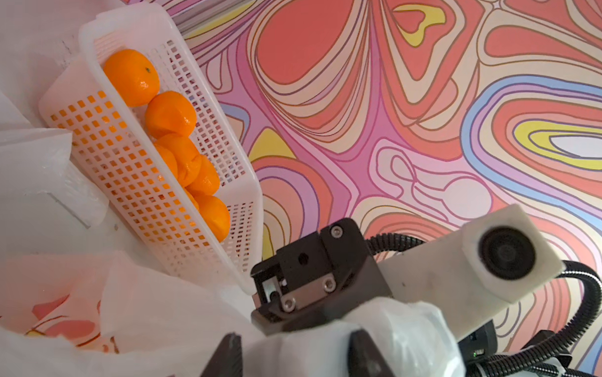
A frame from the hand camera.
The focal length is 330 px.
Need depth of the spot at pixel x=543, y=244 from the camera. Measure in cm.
15.1 centimeters.

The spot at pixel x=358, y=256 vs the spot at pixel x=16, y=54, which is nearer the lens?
The spot at pixel x=358, y=256.

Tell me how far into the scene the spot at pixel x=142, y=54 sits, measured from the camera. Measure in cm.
47.4 centimeters.

